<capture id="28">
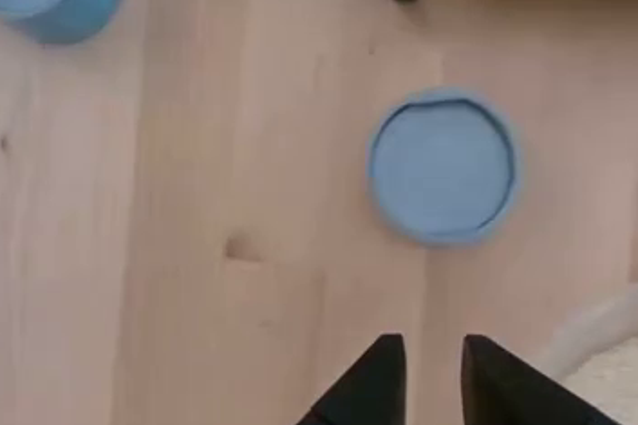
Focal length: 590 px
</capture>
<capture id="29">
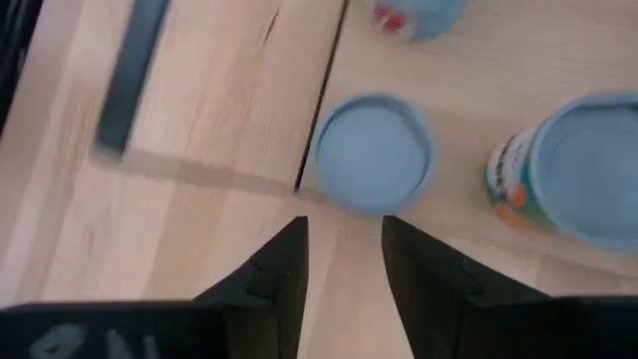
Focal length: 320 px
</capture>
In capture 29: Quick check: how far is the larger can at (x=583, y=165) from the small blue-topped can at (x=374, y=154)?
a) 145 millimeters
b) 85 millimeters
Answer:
b) 85 millimeters
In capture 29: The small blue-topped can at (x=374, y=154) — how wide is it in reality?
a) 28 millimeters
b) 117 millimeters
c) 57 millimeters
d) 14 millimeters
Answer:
c) 57 millimeters
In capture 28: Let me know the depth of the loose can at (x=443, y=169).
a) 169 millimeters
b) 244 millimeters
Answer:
b) 244 millimeters
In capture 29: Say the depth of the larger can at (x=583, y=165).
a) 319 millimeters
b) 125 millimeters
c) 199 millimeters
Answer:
b) 125 millimeters
